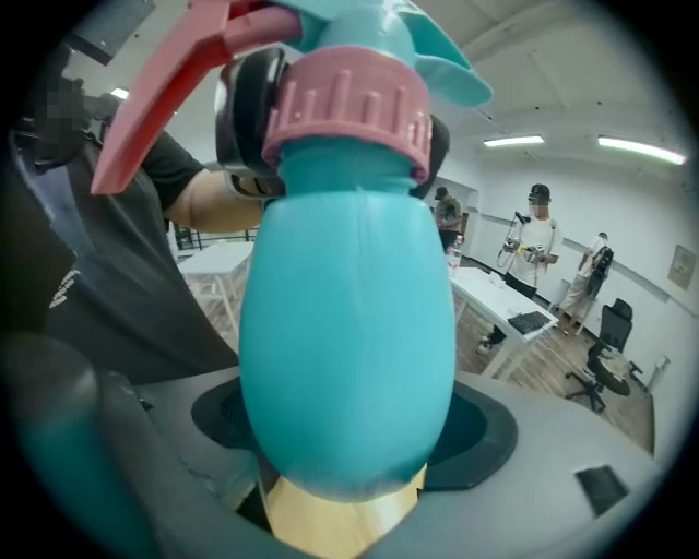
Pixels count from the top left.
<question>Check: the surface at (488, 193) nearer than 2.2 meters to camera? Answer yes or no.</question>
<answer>No</answer>
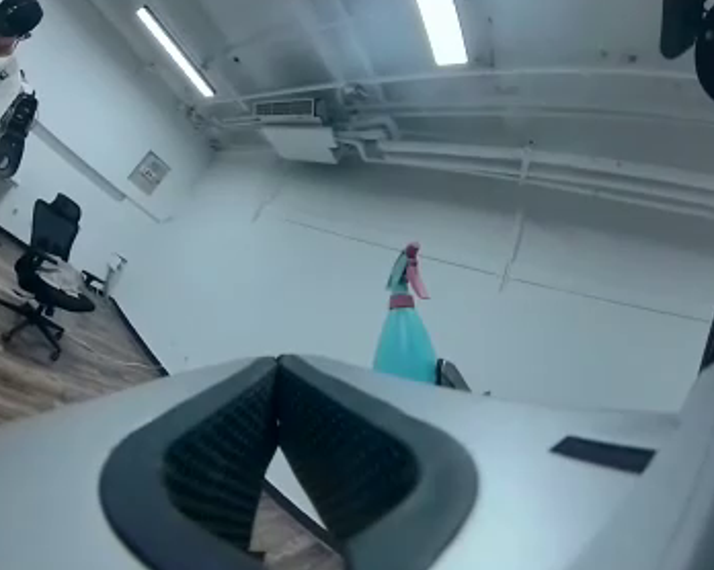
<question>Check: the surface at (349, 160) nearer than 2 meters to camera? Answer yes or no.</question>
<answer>No</answer>
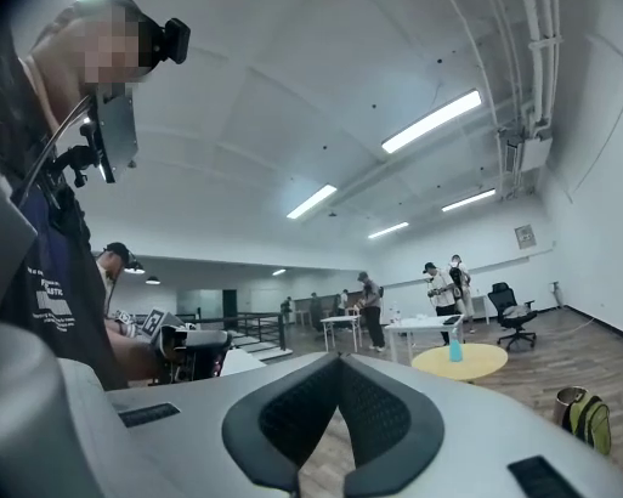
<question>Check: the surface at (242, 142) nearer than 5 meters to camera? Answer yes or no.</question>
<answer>Yes</answer>
